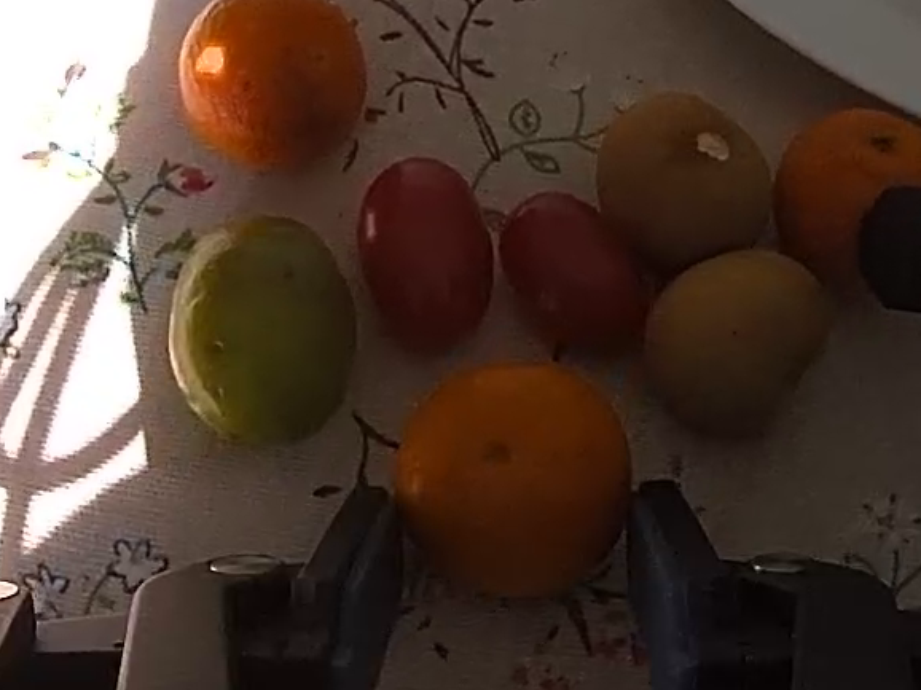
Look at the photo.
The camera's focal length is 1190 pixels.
Query: Does the orange at x=517, y=453 measure less than 1.4 centimetres from side to side? Yes or no?
Result: No
Query: Give the depth of the orange at x=517, y=453 relative to the camera. Tell me briefly.
Result: About 14.3 centimetres from the camera.
Query: How far apart are the orange at x=517, y=453 and the greenish fruit at x=260, y=324 in real space, point to point? Tell me briefly.
Result: Around 4.4 centimetres, point to point.
Query: how wide the greenish fruit at x=260, y=324 is? Tell me briefly.
Result: 2.7 centimetres or so.
